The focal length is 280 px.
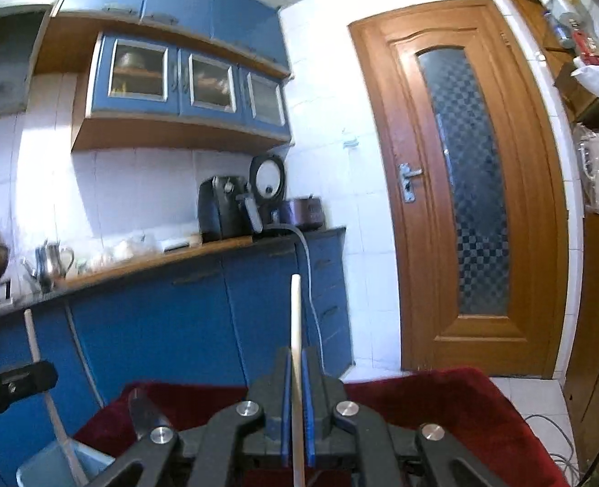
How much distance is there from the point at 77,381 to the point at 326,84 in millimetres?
1651

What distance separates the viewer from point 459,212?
1087 millimetres

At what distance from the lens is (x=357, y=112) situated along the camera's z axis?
4.283 ft

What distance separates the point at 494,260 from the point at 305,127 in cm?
118.0

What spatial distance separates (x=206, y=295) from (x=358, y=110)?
3.759 ft

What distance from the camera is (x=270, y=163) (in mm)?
1470

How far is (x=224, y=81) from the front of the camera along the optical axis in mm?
1141

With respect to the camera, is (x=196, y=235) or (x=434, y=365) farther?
(x=434, y=365)

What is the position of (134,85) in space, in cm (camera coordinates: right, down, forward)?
(-58.8, -60.9, 77.7)

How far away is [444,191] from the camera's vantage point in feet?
3.63

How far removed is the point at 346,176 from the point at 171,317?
1.07 meters

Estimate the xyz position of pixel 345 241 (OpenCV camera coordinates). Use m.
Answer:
(0.240, -0.014, 1.442)

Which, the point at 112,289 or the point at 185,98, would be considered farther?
the point at 185,98

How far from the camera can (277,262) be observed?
102.4 centimetres

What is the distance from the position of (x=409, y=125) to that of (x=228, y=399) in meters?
1.27

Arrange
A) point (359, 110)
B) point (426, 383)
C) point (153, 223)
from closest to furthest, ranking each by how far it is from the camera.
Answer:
point (426, 383), point (153, 223), point (359, 110)

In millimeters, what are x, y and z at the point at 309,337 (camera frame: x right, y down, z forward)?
(43, 401, 1147)

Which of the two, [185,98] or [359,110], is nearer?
[185,98]

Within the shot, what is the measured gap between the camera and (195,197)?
132.5 centimetres

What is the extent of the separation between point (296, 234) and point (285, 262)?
4.76 inches

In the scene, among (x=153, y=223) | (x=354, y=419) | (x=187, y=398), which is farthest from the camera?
(x=153, y=223)

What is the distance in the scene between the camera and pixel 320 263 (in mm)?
1261

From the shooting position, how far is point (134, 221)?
1.05 meters
